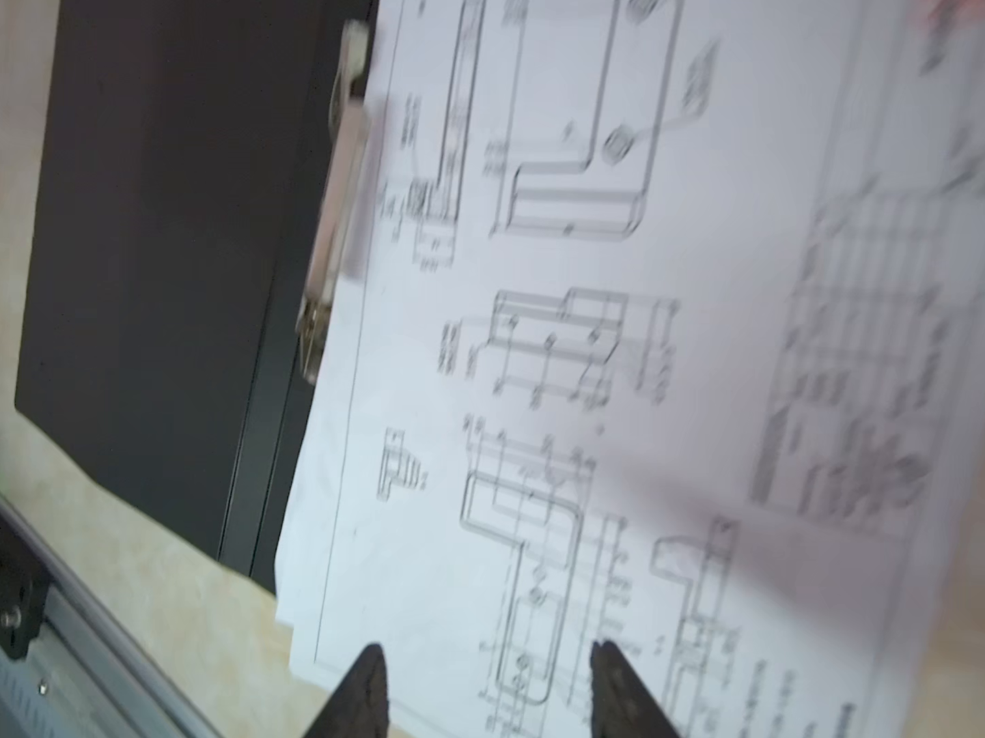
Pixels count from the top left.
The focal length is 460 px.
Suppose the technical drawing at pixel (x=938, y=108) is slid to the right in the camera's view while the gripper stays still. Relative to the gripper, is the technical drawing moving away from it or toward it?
away from it
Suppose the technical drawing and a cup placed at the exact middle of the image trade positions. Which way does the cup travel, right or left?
right
